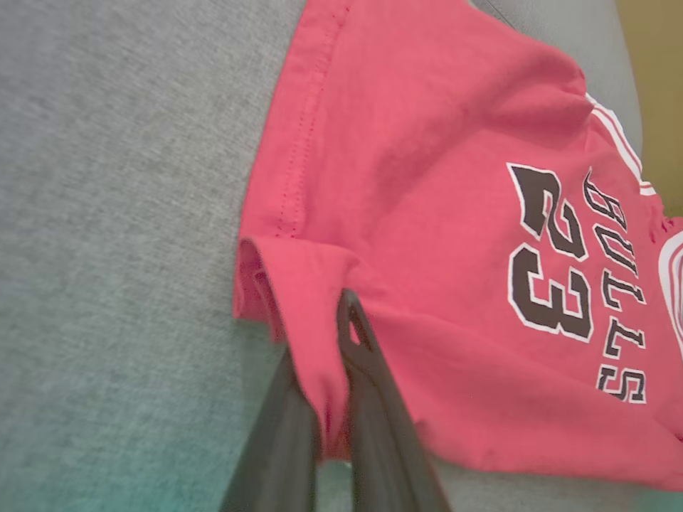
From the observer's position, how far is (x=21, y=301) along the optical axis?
0.076 metres

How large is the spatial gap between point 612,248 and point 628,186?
0.089 metres

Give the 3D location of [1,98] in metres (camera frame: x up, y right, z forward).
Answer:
(0.040, -0.086, 0.083)

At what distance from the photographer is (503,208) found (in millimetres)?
173

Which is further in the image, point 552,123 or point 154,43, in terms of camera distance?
point 552,123

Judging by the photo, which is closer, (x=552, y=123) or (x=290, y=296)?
(x=290, y=296)

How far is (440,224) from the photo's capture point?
0.152 m

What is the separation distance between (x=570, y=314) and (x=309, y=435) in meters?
0.187

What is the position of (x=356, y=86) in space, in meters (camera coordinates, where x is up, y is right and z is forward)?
(0.066, 0.006, 0.139)

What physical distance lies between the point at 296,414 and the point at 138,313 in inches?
2.08

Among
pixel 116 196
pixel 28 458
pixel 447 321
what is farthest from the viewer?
pixel 447 321

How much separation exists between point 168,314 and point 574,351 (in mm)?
201

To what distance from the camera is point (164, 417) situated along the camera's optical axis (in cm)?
8.6

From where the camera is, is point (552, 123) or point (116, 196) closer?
point (116, 196)

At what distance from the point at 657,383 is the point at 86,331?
0.332 metres

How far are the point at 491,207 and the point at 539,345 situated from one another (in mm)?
72

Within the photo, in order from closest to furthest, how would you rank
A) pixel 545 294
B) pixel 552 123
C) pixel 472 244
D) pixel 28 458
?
pixel 28 458
pixel 472 244
pixel 545 294
pixel 552 123

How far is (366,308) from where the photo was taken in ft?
0.369

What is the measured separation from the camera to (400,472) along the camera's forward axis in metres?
0.055

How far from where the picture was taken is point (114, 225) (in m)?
0.090

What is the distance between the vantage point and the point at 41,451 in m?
0.071

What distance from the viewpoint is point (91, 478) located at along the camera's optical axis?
0.245 feet

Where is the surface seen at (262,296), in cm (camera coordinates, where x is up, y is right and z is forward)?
(-1.2, -2.2, 9.7)
